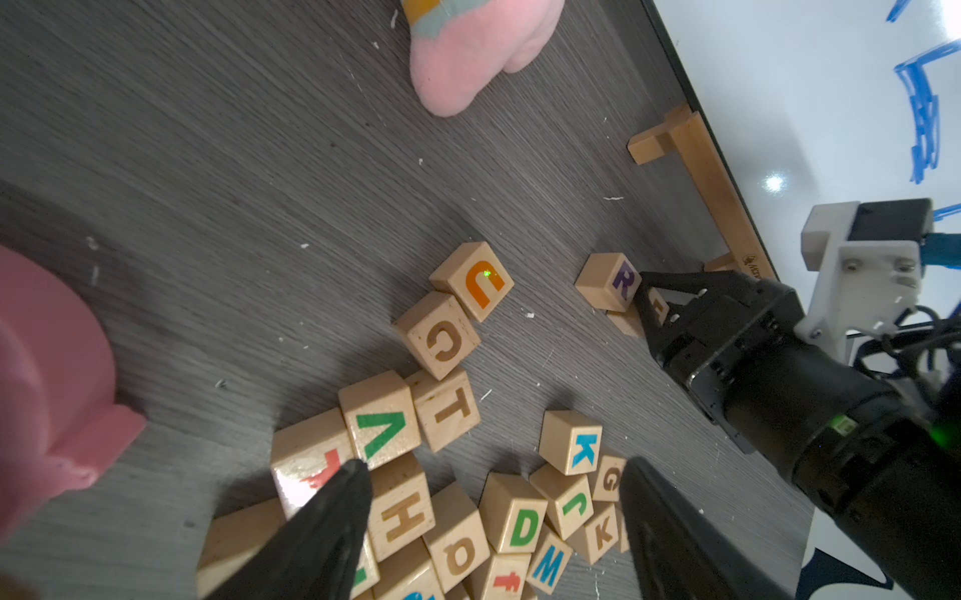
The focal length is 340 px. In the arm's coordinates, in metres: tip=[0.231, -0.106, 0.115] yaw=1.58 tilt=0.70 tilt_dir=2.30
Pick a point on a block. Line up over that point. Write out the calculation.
Block: pixel (445, 407)
Where the gripper would land: (404, 401)
Error right in the image ≈ 0.020 m
Error up in the image ≈ -0.006 m
Image right, in the arm's axes = (cos(yaw), sin(yaw)) = (cos(1.58), sin(1.58)) = (-0.009, 1.000)
Image up, in the arm's axes = (-sin(yaw), cos(yaw)) = (-1.000, -0.009)
Move = error right · image right + error up · image up = 0.020 · (-0.009, 1.000) + (-0.006) · (-1.000, -0.009) = (0.006, 0.020) m
Goal = tip + move = (0.231, -0.106) + (0.006, 0.020) = (0.237, -0.086) m
Length of the move = √(0.006² + 0.020²) = 0.021 m
Already lined up (within 0.02 m)? 0.021 ≥ 0.02, so no
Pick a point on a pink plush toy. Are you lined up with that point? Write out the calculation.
Pink plush toy: pixel (472, 38)
Where the gripper would land: (404, 401)
Error right in the image ≈ 0.020 m
Error up in the image ≈ 0.148 m
Image right, in the arm's axes = (cos(yaw), sin(yaw)) = (cos(1.58), sin(1.58)) = (-0.009, 1.000)
Image up, in the arm's axes = (-sin(yaw), cos(yaw)) = (-1.000, -0.009)
Move = error right · image right + error up · image up = 0.020 · (-0.009, 1.000) + 0.148 · (-1.000, -0.009) = (-0.148, 0.019) m
Goal = tip + move = (0.231, -0.106) + (-0.148, 0.019) = (0.083, -0.087) m
Length of the move = √((-0.148)² + 0.019²) = 0.149 m
Lined up (within 0.02 m)? 0.149 ≥ 0.02, so no
